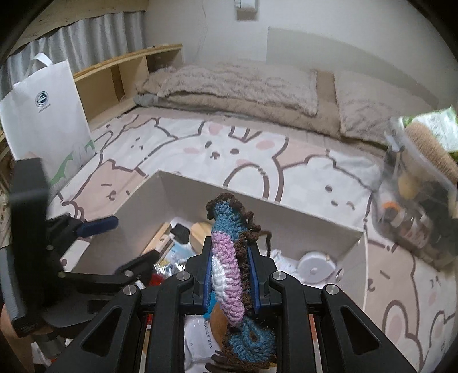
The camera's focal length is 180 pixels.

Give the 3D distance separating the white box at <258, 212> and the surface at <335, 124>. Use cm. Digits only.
53.0
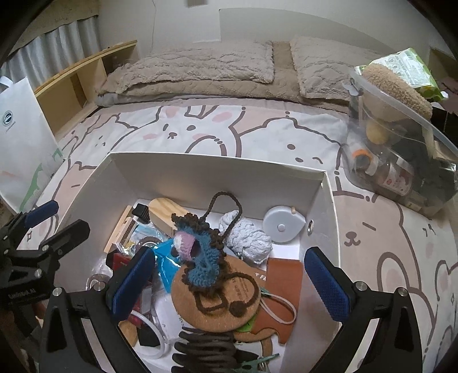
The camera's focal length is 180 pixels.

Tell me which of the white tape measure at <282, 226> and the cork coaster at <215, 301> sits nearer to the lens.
cork coaster
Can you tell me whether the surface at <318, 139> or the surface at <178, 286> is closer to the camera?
surface at <178, 286>
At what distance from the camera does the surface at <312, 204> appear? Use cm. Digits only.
20.6
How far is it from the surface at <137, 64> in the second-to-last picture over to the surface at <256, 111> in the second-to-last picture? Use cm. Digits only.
72.2
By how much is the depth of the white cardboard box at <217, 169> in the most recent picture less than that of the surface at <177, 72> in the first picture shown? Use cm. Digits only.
40.6
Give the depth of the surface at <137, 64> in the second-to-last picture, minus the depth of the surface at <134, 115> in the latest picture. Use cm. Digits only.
13.5
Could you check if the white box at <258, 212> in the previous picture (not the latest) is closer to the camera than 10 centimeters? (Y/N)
N
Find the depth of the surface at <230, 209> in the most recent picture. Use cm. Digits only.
25.4
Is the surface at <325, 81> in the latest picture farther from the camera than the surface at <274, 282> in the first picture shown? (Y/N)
Y
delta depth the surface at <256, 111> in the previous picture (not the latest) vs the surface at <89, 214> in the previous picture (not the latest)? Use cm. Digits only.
25.9
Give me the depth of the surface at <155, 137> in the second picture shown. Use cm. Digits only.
42.4
